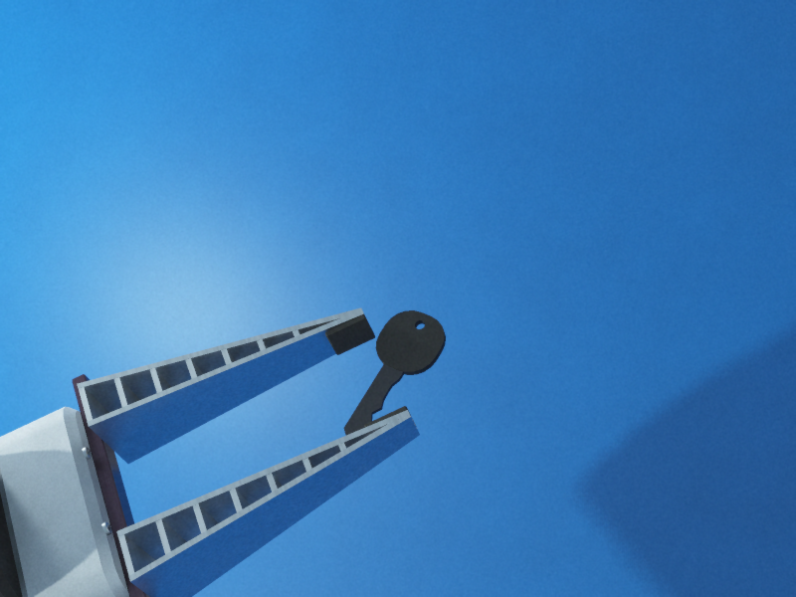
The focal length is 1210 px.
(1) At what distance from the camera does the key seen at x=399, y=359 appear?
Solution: 18.4in
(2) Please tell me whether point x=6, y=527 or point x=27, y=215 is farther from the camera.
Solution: point x=27, y=215
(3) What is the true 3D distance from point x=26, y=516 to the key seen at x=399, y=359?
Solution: 6.0in
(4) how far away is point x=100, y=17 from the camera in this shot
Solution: 39.9in
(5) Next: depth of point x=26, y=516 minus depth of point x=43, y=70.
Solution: -22.1in
